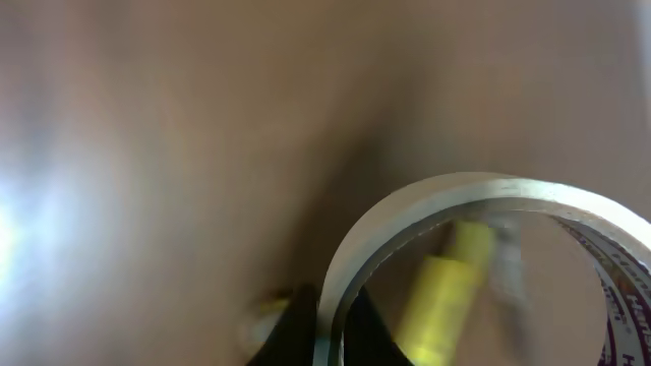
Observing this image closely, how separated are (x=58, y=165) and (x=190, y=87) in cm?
7.3

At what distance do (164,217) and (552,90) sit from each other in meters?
0.343

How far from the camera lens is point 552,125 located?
30.7 centimetres

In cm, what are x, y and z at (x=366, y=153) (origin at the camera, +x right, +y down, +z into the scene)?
(2.6, -2.1, 22.4)

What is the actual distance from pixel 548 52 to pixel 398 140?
0.639 feet

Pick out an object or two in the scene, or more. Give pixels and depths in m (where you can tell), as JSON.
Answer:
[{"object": "yellow marker", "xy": [447, 290], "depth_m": 0.237}, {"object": "clear tape roll", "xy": [488, 203]}]

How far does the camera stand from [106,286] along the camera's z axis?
0.537 feet

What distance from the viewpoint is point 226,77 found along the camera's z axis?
0.188 meters

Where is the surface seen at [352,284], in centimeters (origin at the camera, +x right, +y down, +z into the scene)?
(0.6, 2.4, 8.0)

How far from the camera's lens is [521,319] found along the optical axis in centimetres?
28.7

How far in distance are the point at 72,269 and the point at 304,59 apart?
0.169 meters

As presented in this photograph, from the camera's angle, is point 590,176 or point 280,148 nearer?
point 280,148

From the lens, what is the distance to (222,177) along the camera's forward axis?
187mm

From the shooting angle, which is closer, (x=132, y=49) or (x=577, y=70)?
(x=132, y=49)

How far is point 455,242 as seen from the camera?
0.246 metres

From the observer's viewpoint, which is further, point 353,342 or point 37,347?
point 37,347

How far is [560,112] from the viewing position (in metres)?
0.312

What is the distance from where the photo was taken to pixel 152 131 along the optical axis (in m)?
0.172
